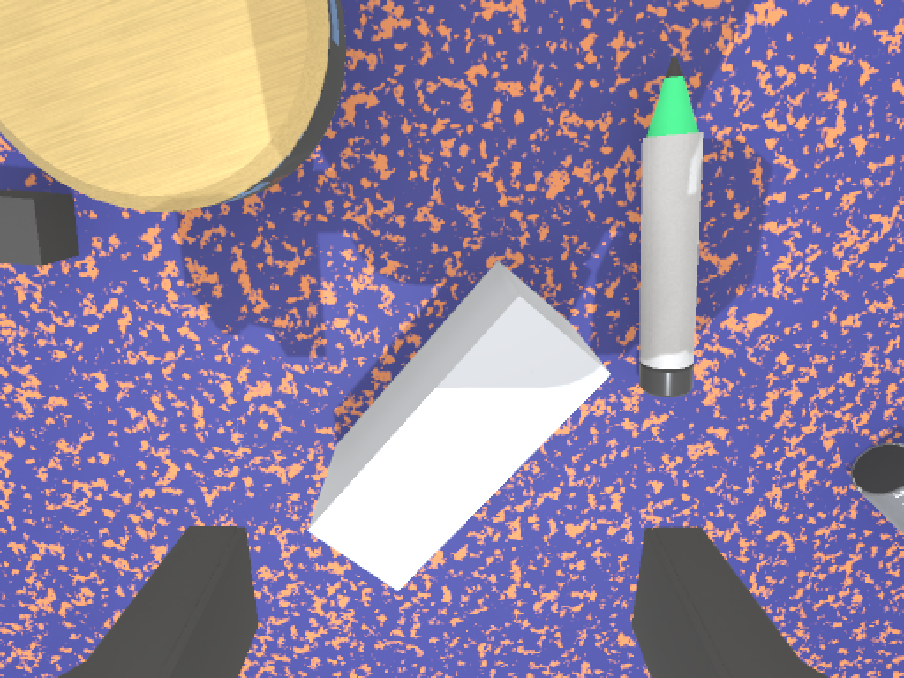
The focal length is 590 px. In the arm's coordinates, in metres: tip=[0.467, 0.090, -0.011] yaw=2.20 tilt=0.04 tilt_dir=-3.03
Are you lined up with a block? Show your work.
Block: pixel (452, 428)
Going straight down, the gripper lands at: (443, 469)
Error right in the picture ≈ 0.002 m
Error up in the picture ≈ 0.012 m
Picture right, in the arm's axes = (cos(yaw), sin(yaw)) = (cos(2.20), sin(2.20)) = (-0.589, 0.808)
Picture up, in the arm's axes = (-sin(yaw), cos(yaw)) = (-0.808, -0.589)
Move = error right * picture right + error up * picture up = 0.002 * (-0.589, 0.808) + 0.012 * (-0.808, -0.589) = (-0.011, -0.005) m
Target = tip + move = (0.467, 0.090) + (-0.011, -0.005) = (0.456, 0.085) m
Distance to move = sqrt((-0.011)^2 + (-0.005)^2) = 0.012 m
Lined up (within 0.02 m)? 0.012 < 0.02, so yes
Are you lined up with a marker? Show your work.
Marker: pixel (670, 241)
Going straight down, the gripper lands at: (443, 469)
Error right in the picture ≈ 0.064 m
Error up in the picture ≈ 0.054 m
Picture right, in the arm's axes = (cos(yaw), sin(yaw)) = (cos(2.20), sin(2.20)) = (-0.589, 0.808)
Picture up, in the arm's axes = (-sin(yaw), cos(yaw)) = (-0.808, -0.589)
Move = error right * picture right + error up * picture up = 0.064 * (-0.589, 0.808) + 0.054 * (-0.808, -0.589) = (-0.081, 0.020) m
Target = tip + move = (0.467, 0.090) + (-0.081, 0.020) = (0.386, 0.110) m
Distance to move = sqrt((-0.081)^2 + 0.020^2) = 0.083 m
Lined up (within 0.02 m)? 0.083 >= 0.02, so no
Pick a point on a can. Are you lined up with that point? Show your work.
Can: pixel (170, 94)
Going straight down, the gripper lands at: (443, 469)
Error right in the picture ≈ -0.061 m
Error up in the picture ≈ 0.088 m
Picture right, in the arm's axes = (cos(yaw), sin(yaw)) = (cos(2.20), sin(2.20)) = (-0.589, 0.808)
Picture up, in the arm's axes = (-sin(yaw), cos(yaw)) = (-0.808, -0.589)
Move = error right * picture right + error up * picture up = -0.061 * (-0.589, 0.808) + 0.088 * (-0.808, -0.589) = (-0.035, -0.101) m
Target = tip + move = (0.467, 0.090) + (-0.035, -0.101) = (0.432, -0.011) m
Distance to move = sqrt((-0.035)^2 + (-0.101)^2) = 0.107 m
Lined up (within 0.02 m)? 0.107 >= 0.02, so no
